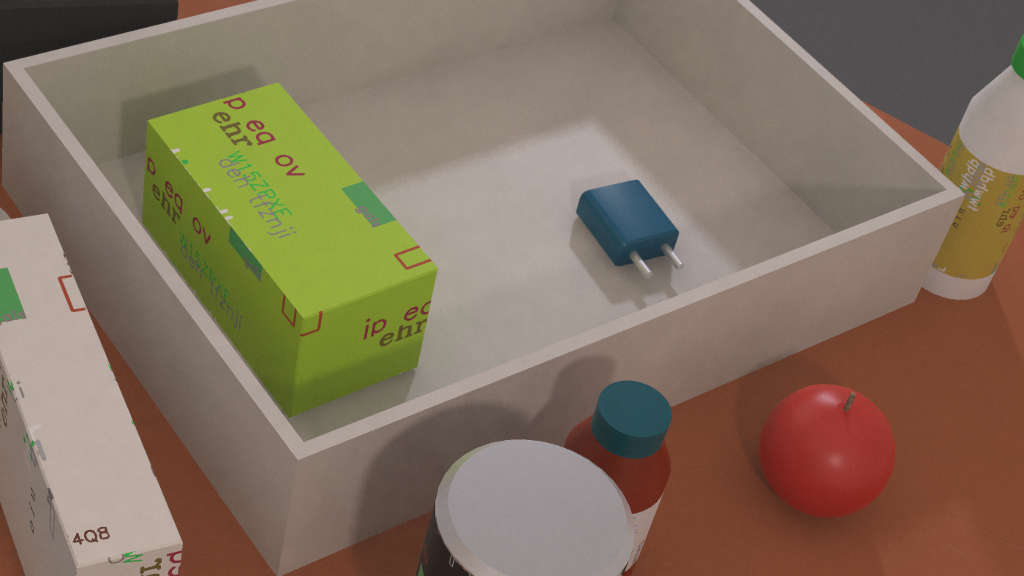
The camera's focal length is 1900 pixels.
- Looking at this photo, what's the depth of the box at pixel [286, 247]?
- 82.0 cm
- Looking at this photo, what's the depth of the spot at [572, 19]?
- 107.8 cm
- Looking at this photo, what's the depth of the charger at pixel [629, 224]?
- 94.6 cm
- Looking at this photo, what's the depth of the spot at [699, 232]?
- 97.9 cm
